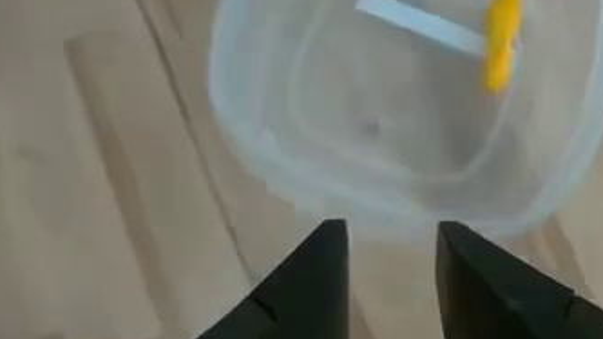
The camera is separated from pixel <404, 93> by 29 cm.
The depth of pixel <303, 218> is 29 cm.
Pixel <370, 133> lies at roughly 29 cm from the camera.
Along the camera's viewing axis, pixel <437, 131> is 29 cm out.
